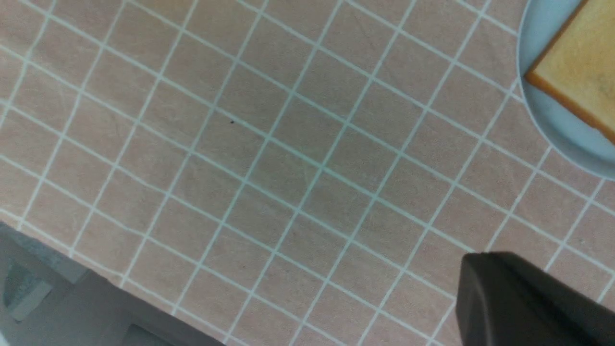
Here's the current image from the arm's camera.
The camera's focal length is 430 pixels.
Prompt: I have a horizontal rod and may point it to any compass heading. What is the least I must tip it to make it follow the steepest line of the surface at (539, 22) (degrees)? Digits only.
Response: 3

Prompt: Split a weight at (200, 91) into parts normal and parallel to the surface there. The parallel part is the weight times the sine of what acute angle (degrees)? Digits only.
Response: 0

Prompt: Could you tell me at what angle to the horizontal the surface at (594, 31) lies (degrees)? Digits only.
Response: 3

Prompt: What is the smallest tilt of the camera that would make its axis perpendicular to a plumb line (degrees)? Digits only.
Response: 84

